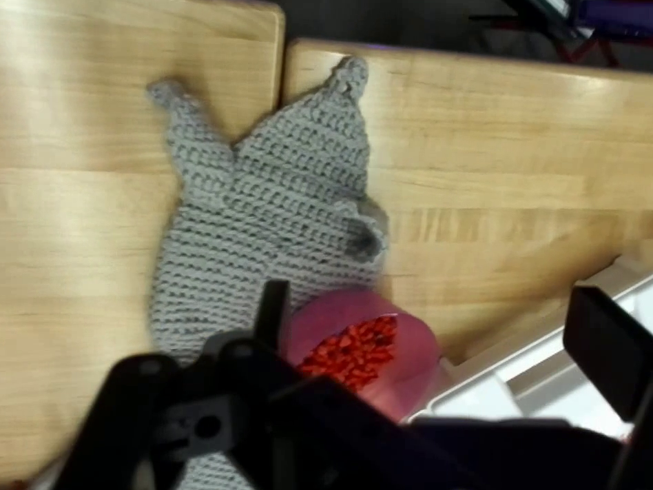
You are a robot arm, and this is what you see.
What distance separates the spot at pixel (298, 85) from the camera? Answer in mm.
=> About 295 mm.
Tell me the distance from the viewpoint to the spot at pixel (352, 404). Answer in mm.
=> About 89 mm.
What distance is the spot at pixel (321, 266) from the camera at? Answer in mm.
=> About 325 mm.
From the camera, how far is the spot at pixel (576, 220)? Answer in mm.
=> About 393 mm.
